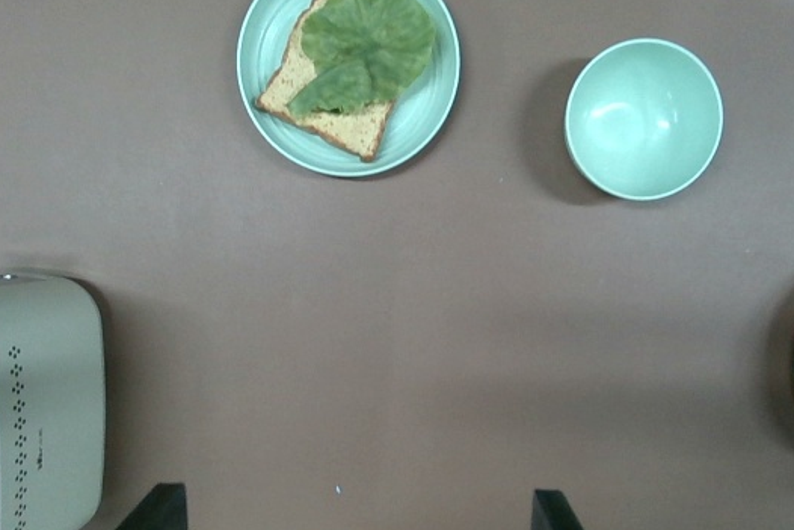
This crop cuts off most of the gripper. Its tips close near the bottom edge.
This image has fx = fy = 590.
Query: Please estimate the fingertips' distance from the blue plate at pixel 420,112.
Result: 17.4 in
